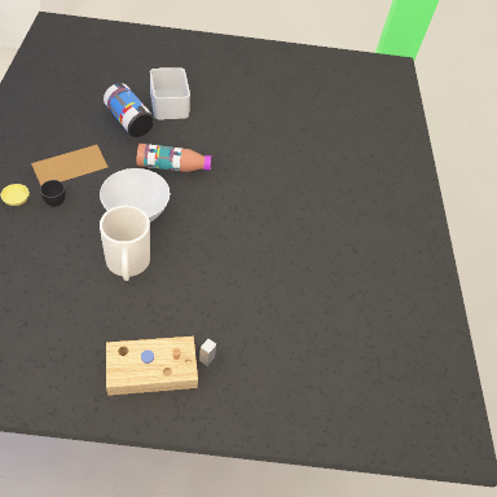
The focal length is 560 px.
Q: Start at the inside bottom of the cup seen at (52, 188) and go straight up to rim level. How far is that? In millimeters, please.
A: About 31 millimeters
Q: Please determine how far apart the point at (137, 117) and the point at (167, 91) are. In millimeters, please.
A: About 188 millimeters
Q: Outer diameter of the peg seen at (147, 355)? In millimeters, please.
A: About 21 millimeters
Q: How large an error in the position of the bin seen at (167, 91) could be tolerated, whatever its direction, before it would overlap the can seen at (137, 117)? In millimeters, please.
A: About 24 millimeters
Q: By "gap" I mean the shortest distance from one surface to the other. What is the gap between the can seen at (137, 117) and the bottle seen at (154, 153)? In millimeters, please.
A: About 49 millimeters
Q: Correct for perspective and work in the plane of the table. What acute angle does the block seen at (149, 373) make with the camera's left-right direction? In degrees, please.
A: About 9 deg
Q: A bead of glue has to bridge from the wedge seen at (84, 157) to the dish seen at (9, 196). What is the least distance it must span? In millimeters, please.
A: About 31 millimeters
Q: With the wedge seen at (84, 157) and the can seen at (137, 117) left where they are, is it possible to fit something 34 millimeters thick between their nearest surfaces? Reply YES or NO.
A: YES
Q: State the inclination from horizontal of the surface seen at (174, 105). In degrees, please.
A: About 89 deg
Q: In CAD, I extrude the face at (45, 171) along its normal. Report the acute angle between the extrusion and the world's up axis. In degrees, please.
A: About 13 deg
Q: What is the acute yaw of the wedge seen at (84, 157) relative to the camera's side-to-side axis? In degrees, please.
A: About 30 deg
